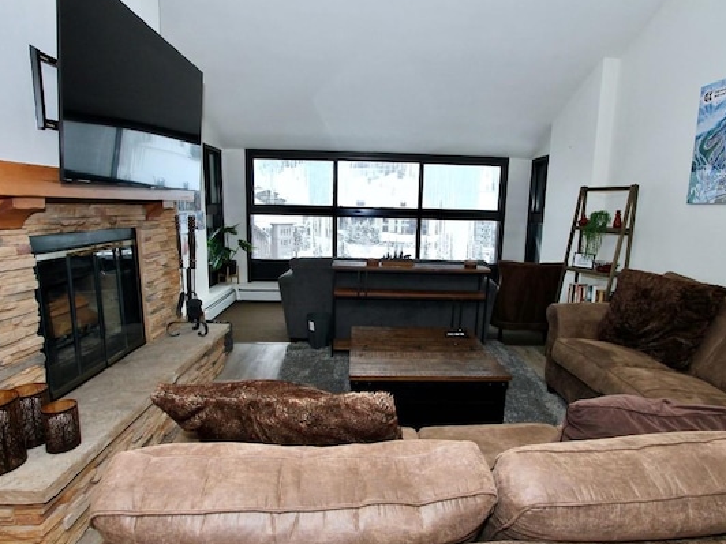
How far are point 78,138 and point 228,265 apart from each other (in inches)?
165

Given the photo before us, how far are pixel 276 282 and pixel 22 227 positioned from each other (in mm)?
4060

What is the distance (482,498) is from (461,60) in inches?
152

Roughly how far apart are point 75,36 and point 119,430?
1.57m

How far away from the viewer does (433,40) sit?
138 inches

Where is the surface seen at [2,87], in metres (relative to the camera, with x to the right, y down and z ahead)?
(-1.47, -0.75, 1.74)

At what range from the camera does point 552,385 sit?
2.90 meters

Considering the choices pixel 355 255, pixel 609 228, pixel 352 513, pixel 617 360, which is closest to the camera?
pixel 352 513

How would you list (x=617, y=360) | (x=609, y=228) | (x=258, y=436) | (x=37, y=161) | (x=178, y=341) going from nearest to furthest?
(x=258, y=436) → (x=37, y=161) → (x=617, y=360) → (x=178, y=341) → (x=609, y=228)

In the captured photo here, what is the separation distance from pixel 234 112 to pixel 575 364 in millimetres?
4246

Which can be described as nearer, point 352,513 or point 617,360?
point 352,513

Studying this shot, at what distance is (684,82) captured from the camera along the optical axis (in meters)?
2.91

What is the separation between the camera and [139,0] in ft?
8.52

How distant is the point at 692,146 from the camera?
281 centimetres

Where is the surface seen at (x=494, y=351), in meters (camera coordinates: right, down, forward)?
(1.25, 0.74, 3.83)

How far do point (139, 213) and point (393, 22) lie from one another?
2453 millimetres

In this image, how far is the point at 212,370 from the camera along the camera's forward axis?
3.06m

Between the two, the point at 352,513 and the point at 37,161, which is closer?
the point at 352,513

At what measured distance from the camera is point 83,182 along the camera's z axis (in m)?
1.71

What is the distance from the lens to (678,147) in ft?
9.65

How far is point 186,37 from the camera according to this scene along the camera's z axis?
11.4 ft

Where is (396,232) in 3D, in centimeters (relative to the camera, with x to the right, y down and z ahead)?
(49, -57, 589)
